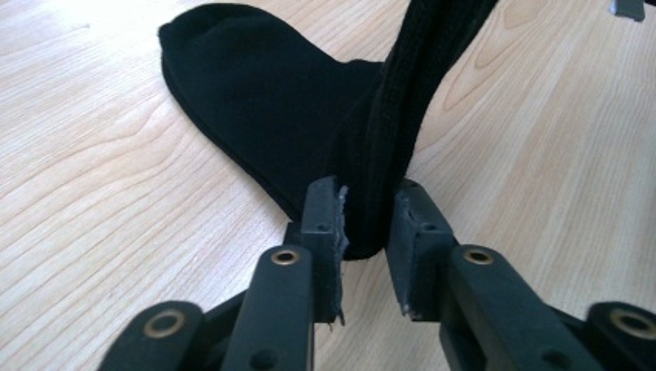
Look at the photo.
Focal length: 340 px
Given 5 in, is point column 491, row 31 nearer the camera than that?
no
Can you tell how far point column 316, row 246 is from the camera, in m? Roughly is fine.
around 0.08 m
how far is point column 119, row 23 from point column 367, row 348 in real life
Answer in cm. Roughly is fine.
around 24 cm
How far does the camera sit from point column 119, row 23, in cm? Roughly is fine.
around 22 cm
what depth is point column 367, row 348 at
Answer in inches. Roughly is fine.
around 5 in
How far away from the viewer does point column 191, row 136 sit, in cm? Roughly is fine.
around 17 cm
